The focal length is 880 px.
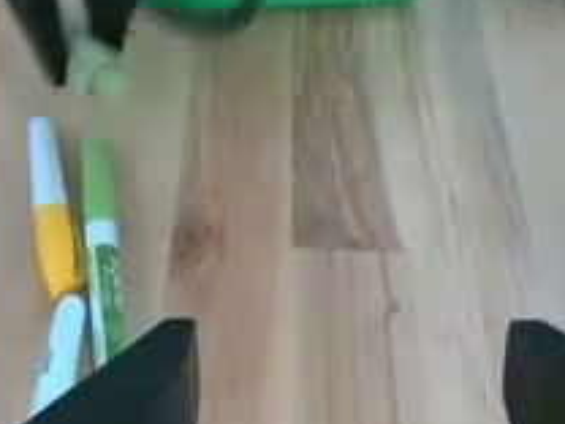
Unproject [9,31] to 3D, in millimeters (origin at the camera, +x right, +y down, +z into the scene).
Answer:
(-123, -81, 392)

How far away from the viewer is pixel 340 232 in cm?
32.4

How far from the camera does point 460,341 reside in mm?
295

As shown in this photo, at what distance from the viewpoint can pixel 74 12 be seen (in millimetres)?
325

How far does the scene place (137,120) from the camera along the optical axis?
0.357m

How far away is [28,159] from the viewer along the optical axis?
1.119 ft

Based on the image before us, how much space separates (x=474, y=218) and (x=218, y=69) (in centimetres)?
12.8

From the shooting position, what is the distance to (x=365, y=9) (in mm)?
413

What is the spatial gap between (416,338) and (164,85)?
0.155 meters

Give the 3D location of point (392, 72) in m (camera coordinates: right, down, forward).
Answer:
(0.048, -0.061, 0.384)

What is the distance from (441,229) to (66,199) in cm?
13.7

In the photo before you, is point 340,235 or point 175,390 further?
point 340,235

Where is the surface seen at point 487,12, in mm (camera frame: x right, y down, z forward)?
(96, -94, 415)

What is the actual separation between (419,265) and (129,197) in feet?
0.362

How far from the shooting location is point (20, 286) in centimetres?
30.2

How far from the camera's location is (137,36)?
0.393 m

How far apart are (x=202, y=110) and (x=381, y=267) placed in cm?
10.4

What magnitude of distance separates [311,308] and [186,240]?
5.2 cm

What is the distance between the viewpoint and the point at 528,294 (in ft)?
1.014
